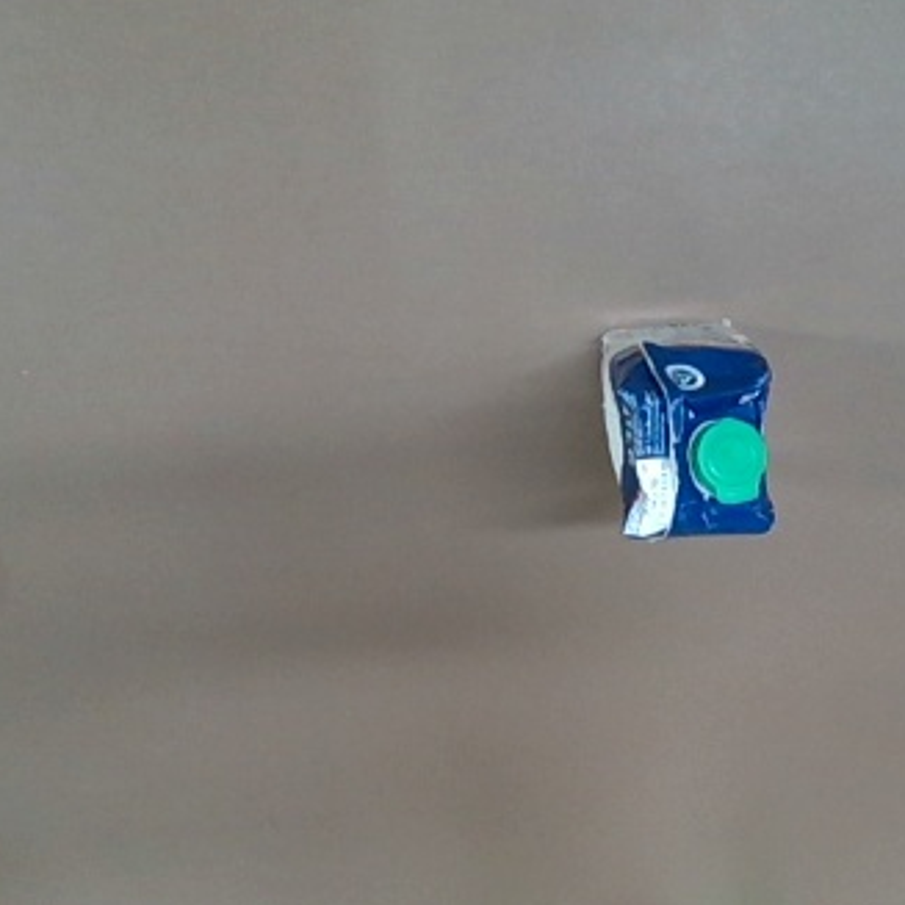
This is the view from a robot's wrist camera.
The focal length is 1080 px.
Side to side, the width of the green cap is about 3.2 centimetres.
The distance between the camera and the green cap comes out to 43.9 centimetres.
